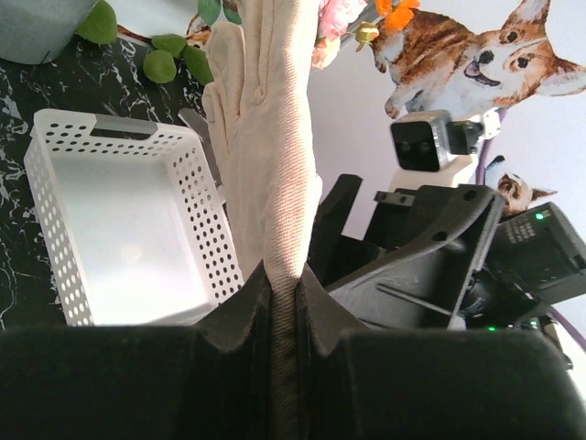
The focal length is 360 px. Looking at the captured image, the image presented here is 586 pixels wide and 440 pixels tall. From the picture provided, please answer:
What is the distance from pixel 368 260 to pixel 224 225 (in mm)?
278

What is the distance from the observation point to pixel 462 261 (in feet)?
0.678

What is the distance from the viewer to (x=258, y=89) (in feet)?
0.494

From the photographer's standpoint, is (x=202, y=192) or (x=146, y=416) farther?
(x=202, y=192)

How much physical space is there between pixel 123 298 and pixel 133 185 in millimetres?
161

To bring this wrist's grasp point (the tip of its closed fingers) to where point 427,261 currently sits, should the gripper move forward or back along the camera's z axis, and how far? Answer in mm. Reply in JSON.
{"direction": "forward", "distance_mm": 57}

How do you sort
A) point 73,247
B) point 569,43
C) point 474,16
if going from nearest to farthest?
point 73,247, point 569,43, point 474,16

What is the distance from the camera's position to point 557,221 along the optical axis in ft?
0.812

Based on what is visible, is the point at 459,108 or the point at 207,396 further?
the point at 459,108

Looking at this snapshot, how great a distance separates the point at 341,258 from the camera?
0.288m

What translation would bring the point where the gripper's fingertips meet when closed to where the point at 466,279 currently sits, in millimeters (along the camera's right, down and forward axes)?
(103, 13, 53)

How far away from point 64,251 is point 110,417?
1.290ft

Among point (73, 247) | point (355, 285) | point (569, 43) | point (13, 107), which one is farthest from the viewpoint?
point (569, 43)

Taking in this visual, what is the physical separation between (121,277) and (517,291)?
1.382ft

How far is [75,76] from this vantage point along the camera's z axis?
51.1 centimetres

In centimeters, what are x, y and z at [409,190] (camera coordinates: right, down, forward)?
(9.6, -2.6, 27.8)

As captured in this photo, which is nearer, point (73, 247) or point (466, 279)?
point (466, 279)

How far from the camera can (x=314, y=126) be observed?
932 millimetres

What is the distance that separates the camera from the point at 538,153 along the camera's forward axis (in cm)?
65.4

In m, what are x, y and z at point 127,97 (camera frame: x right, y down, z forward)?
(-0.253, -0.201, 0.570)

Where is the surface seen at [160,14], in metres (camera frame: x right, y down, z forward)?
(-0.227, -0.378, 0.642)

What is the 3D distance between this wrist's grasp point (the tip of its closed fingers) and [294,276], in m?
0.032

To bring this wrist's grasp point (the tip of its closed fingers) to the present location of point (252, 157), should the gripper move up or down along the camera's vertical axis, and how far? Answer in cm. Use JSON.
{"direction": "up", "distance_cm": 4.6}

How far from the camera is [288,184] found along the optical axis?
0.124 m

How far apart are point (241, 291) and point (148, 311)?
0.397 metres

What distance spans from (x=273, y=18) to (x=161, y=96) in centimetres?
54.2

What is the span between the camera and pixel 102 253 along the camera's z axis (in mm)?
438
